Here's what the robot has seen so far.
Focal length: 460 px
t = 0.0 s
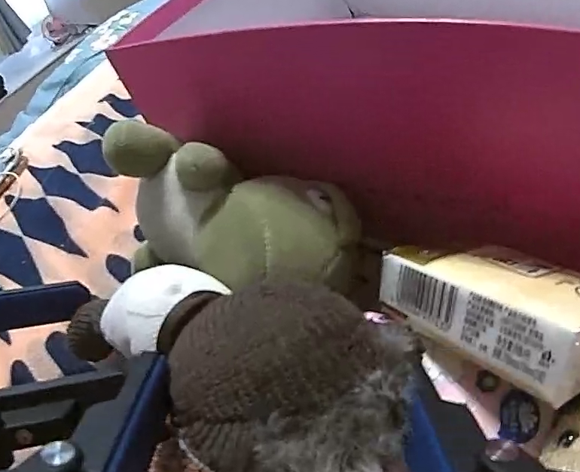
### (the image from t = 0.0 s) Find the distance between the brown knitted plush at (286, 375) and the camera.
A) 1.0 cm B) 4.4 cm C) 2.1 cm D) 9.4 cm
D

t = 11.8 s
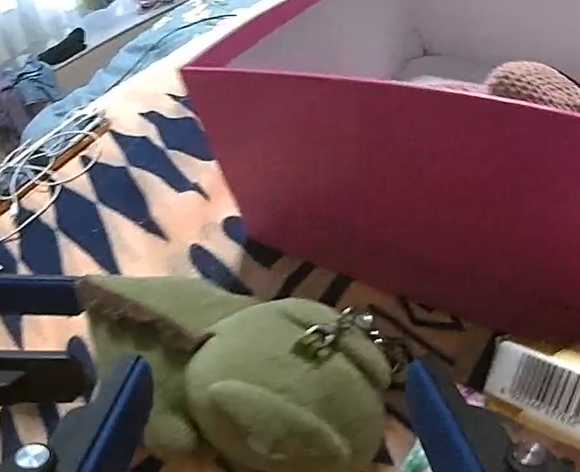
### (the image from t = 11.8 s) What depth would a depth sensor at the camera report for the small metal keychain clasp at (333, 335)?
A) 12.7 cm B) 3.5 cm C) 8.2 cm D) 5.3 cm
A

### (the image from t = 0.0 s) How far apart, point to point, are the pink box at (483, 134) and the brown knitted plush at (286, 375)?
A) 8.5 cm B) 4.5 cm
A

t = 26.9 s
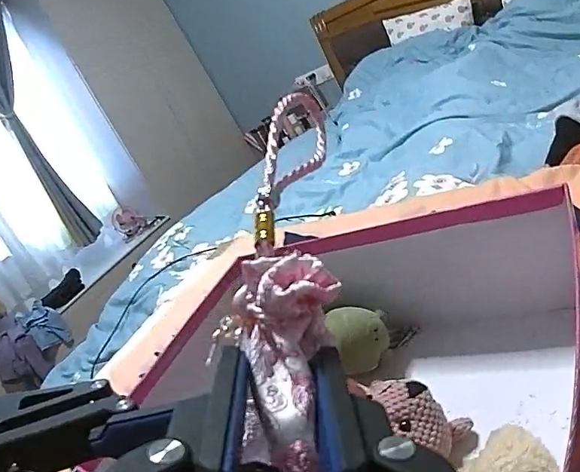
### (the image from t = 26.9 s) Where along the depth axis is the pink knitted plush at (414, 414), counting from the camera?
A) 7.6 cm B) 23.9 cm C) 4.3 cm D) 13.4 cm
B

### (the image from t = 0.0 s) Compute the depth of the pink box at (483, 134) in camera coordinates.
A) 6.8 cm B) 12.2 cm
B

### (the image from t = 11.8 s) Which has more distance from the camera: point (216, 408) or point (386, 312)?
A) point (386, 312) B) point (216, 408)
A

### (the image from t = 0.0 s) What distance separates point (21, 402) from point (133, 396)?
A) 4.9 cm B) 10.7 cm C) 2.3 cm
A

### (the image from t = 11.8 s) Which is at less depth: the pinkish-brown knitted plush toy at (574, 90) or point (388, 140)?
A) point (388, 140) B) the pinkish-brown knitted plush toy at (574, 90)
A

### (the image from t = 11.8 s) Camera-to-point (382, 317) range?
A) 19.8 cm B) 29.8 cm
A

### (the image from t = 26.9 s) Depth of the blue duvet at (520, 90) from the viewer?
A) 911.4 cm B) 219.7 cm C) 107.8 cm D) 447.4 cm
C

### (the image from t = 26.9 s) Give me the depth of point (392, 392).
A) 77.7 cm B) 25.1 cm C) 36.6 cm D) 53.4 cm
B

